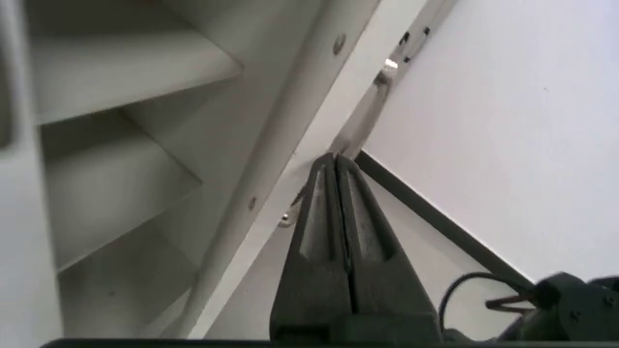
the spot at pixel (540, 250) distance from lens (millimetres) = 935
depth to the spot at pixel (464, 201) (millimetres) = 988
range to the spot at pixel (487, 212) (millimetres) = 964
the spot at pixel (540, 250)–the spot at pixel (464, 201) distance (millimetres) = 255
